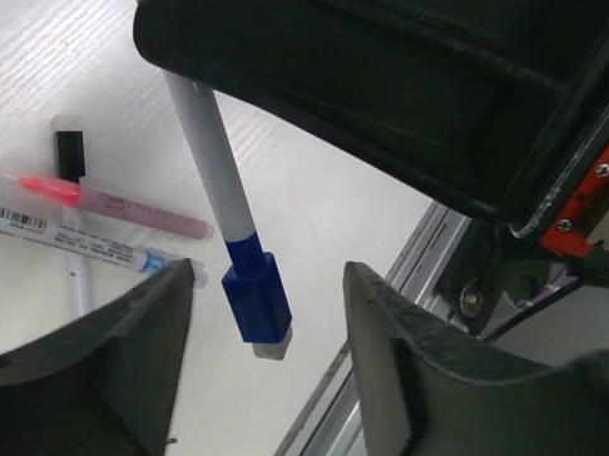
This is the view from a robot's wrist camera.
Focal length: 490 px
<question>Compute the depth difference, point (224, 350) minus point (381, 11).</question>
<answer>216mm</answer>
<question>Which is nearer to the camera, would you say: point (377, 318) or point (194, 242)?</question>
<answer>point (377, 318)</answer>
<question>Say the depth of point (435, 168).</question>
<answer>90mm</answer>
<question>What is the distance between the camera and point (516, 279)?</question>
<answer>468mm</answer>
